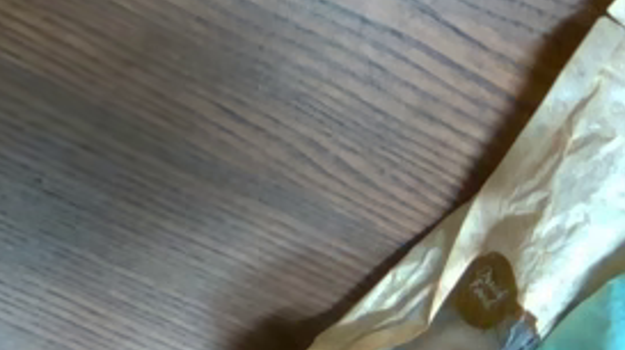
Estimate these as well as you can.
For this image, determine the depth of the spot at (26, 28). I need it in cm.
Close to 21.4 cm.
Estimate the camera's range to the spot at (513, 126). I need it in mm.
I'd estimate 250 mm.
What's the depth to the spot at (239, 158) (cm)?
Looks like 23.8 cm.
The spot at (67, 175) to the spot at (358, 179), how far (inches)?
It's about 3.7 in.
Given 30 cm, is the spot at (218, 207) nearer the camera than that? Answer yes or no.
Yes
